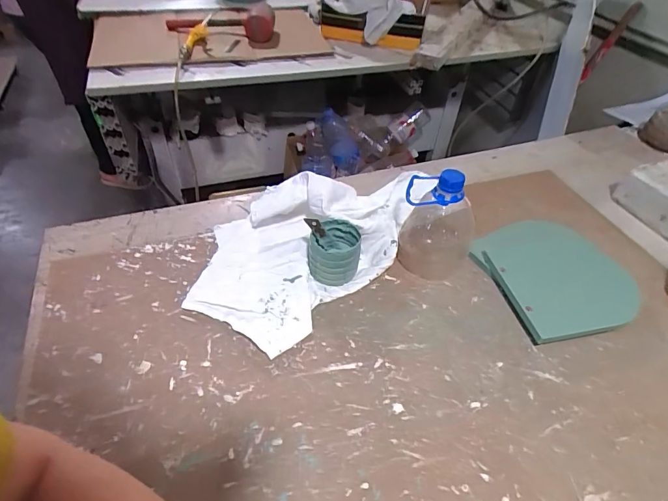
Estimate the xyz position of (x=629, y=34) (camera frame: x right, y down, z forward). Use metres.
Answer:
(0.790, -0.578, 1.079)

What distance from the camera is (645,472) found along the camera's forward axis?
395mm

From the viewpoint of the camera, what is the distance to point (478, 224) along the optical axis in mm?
643

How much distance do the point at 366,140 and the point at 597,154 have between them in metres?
0.858

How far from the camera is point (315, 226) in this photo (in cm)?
50.7

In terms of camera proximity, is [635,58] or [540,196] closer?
[540,196]

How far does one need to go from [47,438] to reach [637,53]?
1479 mm

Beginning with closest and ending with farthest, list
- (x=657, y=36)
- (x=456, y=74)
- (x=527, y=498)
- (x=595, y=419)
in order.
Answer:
(x=527, y=498), (x=595, y=419), (x=657, y=36), (x=456, y=74)

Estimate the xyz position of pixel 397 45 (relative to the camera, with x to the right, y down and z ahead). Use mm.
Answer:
(198, -639, 1258)

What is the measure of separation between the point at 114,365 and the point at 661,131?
1047 mm

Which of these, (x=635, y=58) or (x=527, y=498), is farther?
(x=635, y=58)

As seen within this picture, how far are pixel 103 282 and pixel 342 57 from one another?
102.1 centimetres

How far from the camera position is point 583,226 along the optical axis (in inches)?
24.36

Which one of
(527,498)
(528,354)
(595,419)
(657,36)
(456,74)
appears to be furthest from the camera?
(456,74)

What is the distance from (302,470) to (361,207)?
33.4 centimetres

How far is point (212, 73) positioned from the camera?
3.751ft

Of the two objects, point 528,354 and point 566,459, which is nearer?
point 566,459

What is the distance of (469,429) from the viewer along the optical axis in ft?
1.358

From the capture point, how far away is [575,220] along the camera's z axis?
62.6 cm

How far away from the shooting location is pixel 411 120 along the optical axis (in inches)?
58.55

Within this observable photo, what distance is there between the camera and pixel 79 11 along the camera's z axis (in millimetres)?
1469

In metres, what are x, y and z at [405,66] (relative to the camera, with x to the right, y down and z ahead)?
(0.209, -0.536, 1.177)

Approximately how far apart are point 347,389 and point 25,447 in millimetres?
279
